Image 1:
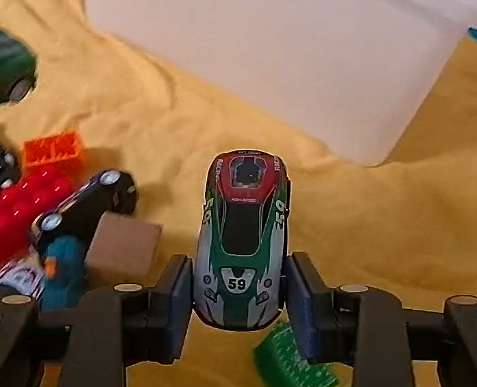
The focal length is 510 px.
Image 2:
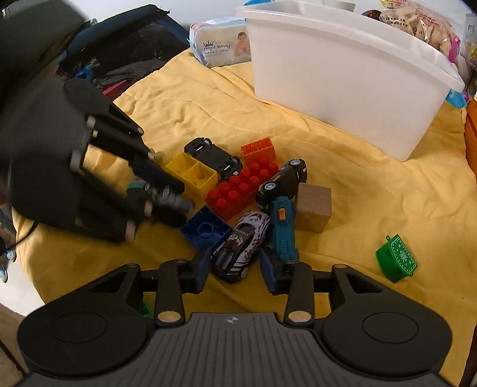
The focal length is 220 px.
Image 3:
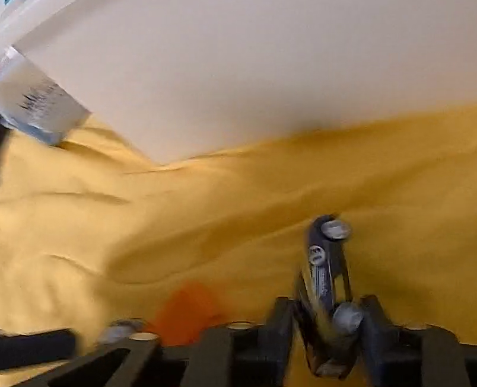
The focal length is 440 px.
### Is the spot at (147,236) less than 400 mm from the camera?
Yes

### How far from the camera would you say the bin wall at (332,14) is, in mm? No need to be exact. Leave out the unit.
167

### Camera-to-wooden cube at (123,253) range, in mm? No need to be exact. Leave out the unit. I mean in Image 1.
225

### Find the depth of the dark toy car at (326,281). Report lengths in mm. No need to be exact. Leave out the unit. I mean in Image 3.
140

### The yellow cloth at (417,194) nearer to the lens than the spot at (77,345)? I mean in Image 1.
No

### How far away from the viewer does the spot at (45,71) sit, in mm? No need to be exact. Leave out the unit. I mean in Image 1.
314

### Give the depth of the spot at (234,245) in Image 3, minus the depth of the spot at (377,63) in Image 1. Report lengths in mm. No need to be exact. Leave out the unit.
-39

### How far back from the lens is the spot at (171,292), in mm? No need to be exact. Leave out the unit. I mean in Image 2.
73

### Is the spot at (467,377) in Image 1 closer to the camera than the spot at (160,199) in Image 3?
Yes

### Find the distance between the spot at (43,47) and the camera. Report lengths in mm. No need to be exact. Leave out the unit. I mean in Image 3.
214

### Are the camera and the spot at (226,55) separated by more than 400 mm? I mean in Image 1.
No

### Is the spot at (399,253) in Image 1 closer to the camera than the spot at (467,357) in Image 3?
No

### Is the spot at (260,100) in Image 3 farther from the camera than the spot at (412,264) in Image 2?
Yes

